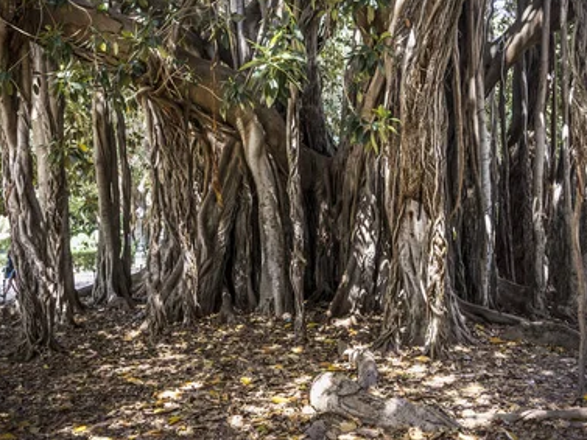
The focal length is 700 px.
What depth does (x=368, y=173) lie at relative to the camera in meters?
5.93

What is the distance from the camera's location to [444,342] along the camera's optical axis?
15.5 ft

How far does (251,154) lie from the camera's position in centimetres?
615

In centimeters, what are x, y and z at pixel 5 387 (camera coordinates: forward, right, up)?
(459, -182, -106)

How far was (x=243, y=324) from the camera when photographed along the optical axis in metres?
6.07

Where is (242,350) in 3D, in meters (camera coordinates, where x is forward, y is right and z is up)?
(5.18, -0.37, -0.95)

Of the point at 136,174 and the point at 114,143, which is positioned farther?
the point at 136,174

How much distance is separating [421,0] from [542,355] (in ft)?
8.22

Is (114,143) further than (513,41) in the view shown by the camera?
Yes

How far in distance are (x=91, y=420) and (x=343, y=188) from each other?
319cm

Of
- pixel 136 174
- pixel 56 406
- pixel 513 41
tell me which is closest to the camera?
pixel 56 406

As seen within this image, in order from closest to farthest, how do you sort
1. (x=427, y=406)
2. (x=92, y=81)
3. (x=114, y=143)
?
(x=427, y=406) < (x=92, y=81) < (x=114, y=143)

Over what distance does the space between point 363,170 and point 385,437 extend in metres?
3.09

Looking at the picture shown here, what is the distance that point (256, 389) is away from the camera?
13.7 ft

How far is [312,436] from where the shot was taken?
3372mm

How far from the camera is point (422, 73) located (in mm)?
4641

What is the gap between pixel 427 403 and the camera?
372 cm

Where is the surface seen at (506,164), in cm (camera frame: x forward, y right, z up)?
(693, 214, 56)

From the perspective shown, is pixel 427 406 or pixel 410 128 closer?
pixel 427 406

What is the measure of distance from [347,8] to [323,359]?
90.5 inches

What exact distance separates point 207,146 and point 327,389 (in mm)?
3346

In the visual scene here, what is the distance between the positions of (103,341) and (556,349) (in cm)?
356

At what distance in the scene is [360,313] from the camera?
19.5ft
